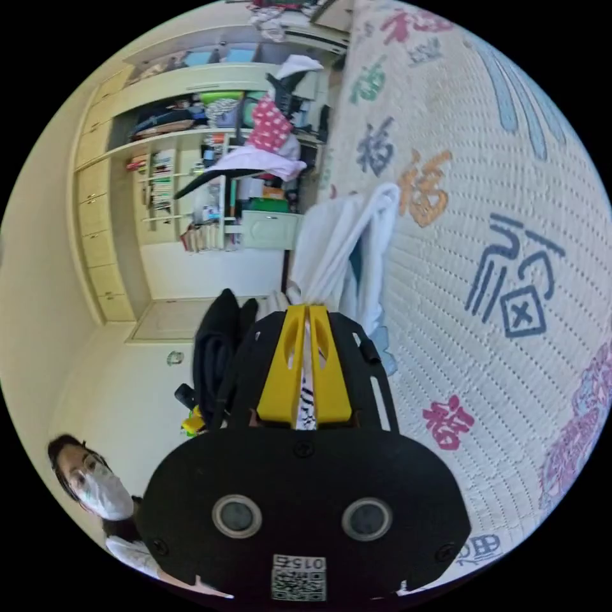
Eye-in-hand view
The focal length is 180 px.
The point at column 257, row 288 sits 246.4cm from the camera.
Of the pair the point at column 282, row 155 and the point at column 238, row 235, the one farther out is the point at column 238, row 235.
The camera depth at the point at column 215, row 210 is 142.1cm.
